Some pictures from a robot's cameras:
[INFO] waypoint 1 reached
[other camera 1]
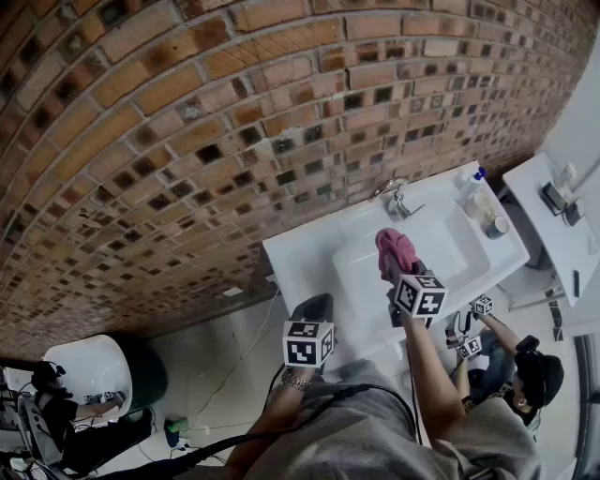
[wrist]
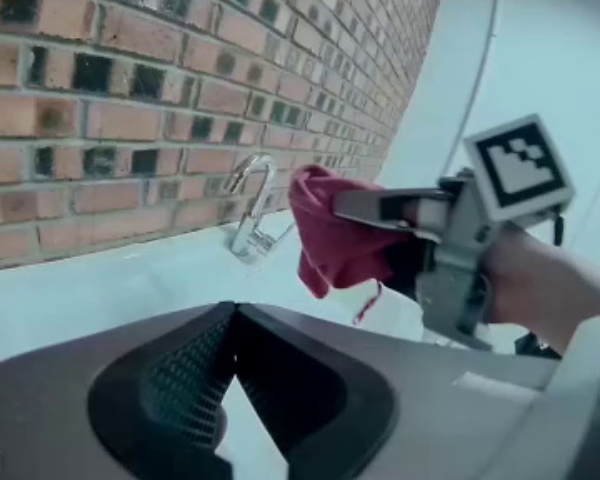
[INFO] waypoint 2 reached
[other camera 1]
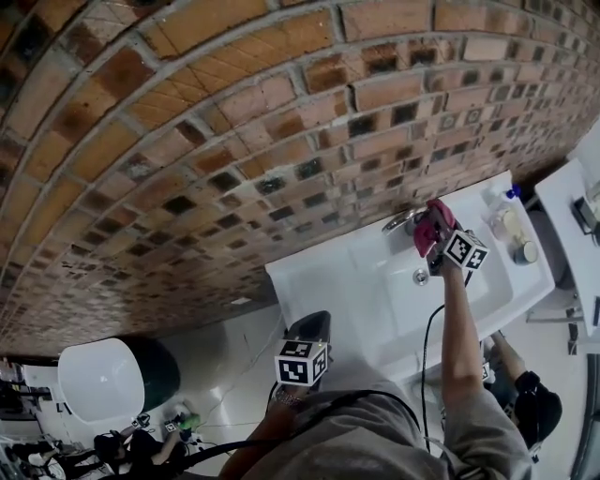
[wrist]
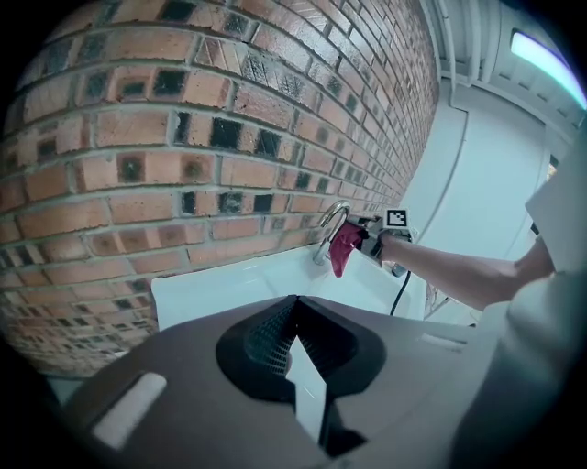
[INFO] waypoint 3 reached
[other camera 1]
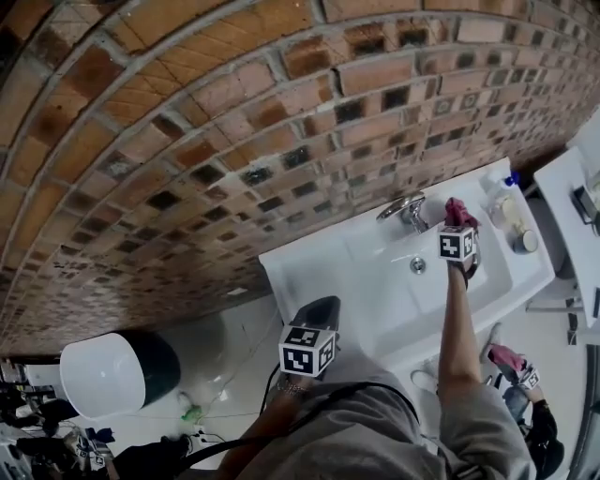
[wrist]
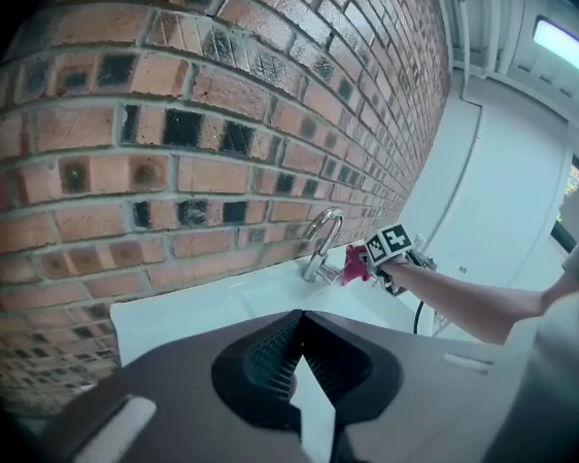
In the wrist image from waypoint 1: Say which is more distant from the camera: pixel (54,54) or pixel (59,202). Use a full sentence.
When pixel (54,54) and pixel (59,202) are compared by camera distance, the farther is pixel (59,202).

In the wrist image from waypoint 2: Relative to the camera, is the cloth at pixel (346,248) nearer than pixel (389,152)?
yes

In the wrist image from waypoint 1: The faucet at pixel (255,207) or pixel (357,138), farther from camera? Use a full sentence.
Of the faucet at pixel (255,207) and pixel (357,138), the one sitting further away is pixel (357,138).

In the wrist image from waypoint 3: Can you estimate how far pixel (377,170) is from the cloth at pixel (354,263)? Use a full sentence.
The vector from the cloth at pixel (354,263) to pixel (377,170) has a length of 15.2 inches.

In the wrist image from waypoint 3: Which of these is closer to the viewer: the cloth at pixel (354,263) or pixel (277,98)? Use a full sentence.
Between the cloth at pixel (354,263) and pixel (277,98), the lens is nearest to pixel (277,98).

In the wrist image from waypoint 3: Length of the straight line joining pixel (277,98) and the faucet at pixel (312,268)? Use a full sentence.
The direct distance between pixel (277,98) and the faucet at pixel (312,268) works out to 16.3 inches.

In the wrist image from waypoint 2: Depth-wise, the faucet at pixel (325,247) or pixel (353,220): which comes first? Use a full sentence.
Of the faucet at pixel (325,247) and pixel (353,220), the camera is closer to pixel (353,220).

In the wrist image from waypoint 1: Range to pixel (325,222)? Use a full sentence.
The estimated depth of pixel (325,222) from the camera is 9.3 inches.

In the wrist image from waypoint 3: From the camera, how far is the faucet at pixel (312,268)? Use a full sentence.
Measured from the camera, the faucet at pixel (312,268) is 17.8 inches away.

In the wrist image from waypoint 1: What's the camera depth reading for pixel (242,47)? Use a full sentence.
In camera coordinates, pixel (242,47) has a depth of 13.2 inches.

